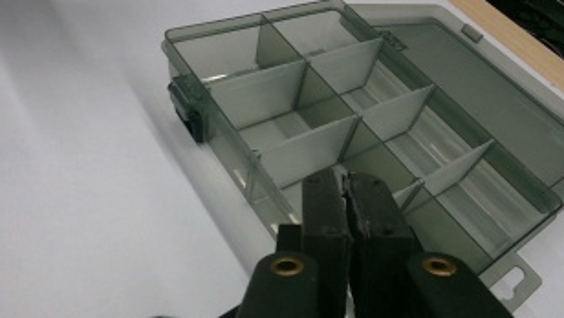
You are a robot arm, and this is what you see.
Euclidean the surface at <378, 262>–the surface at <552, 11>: 227.1 centimetres
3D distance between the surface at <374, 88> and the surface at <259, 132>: 9.6 centimetres
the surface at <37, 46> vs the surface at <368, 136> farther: the surface at <37, 46>
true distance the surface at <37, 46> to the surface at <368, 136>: 21.5 centimetres
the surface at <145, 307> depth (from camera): 17.2 centimetres
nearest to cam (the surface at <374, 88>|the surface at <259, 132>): the surface at <259, 132>
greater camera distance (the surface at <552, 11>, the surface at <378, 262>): the surface at <552, 11>
